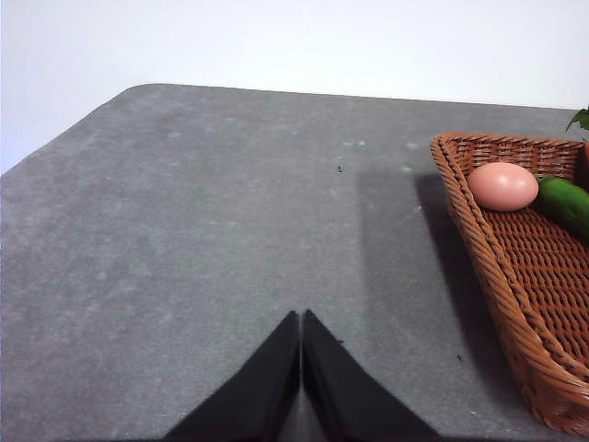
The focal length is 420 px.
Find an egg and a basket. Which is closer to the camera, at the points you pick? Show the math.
Egg: pixel (502, 186), depth ≈ 36.7 cm
Basket: pixel (530, 264), depth ≈ 32.1 cm
Depths: 32.1 < 36.7
Closer to the camera: basket
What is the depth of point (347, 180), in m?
0.449
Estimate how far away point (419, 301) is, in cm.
29.8
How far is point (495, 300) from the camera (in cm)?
21.8
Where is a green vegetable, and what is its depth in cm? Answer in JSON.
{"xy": [563, 200], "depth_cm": 36.0}
